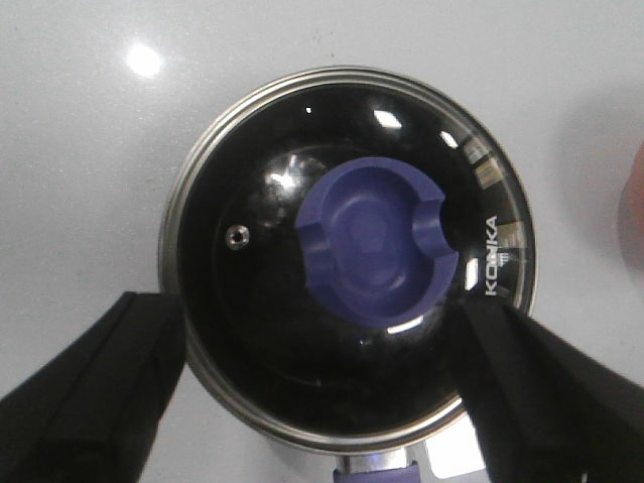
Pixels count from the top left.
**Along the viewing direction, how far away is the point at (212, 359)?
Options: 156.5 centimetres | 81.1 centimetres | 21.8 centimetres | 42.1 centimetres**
21.8 centimetres

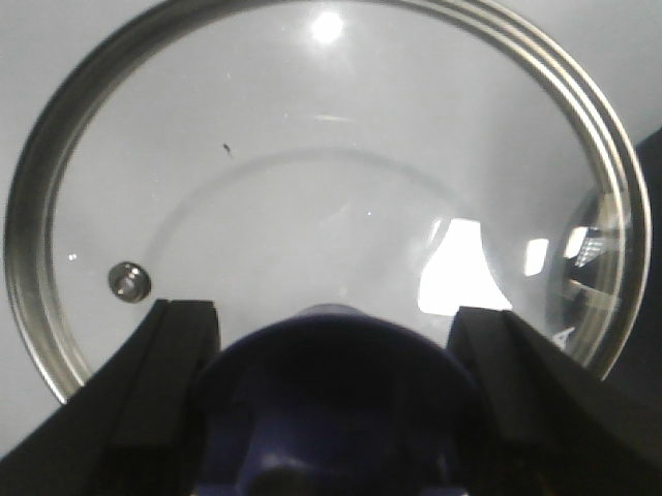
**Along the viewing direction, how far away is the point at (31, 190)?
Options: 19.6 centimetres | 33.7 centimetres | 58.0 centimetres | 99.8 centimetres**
19.6 centimetres

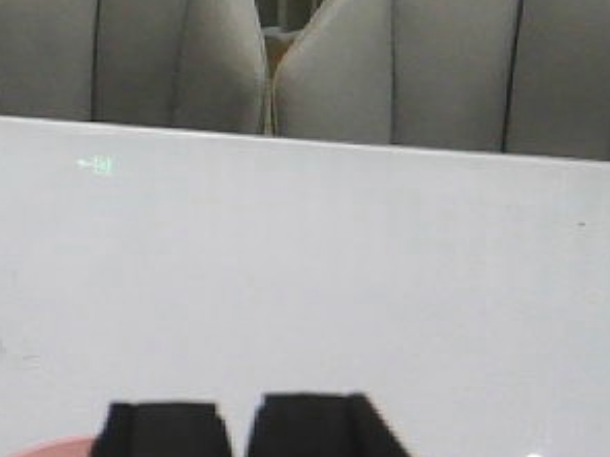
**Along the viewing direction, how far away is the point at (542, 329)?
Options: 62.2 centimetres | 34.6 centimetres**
62.2 centimetres

